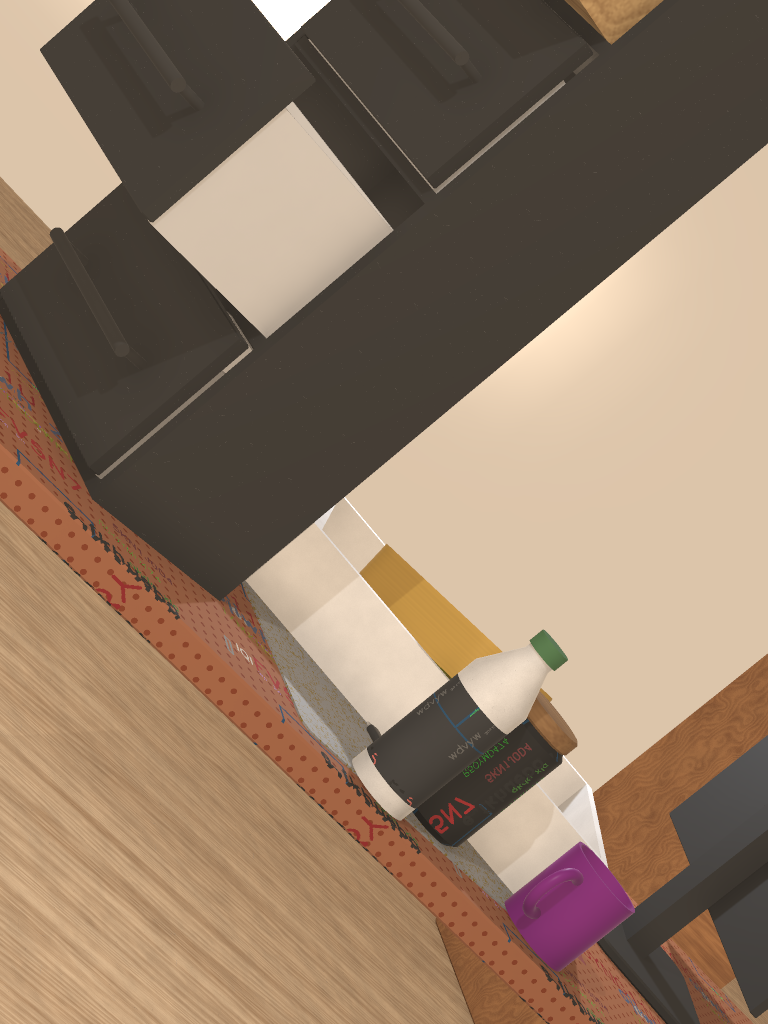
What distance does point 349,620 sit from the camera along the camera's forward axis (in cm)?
172.8

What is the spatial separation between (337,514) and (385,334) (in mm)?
487

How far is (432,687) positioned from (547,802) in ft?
0.45

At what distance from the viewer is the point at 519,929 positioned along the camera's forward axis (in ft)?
5.48

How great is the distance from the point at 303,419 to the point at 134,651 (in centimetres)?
228.0

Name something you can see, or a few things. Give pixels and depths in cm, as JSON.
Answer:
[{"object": "mug", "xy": [569, 907], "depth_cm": 166.0}]

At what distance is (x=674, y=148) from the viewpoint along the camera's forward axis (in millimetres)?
1506

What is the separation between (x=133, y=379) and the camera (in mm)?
1512

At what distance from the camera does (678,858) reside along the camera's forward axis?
3.86m

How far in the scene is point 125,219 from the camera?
1.61m

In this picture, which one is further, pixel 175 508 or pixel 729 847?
pixel 729 847

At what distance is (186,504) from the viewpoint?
1527 millimetres

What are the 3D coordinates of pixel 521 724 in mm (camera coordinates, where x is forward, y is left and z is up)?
(1627, -107, -165)

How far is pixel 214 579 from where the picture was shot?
158.5 centimetres

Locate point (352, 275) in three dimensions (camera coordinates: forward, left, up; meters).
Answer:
(1.461, 0.022, 0.165)

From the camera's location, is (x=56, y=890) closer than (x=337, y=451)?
No

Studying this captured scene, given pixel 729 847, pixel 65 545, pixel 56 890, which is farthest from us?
pixel 56 890
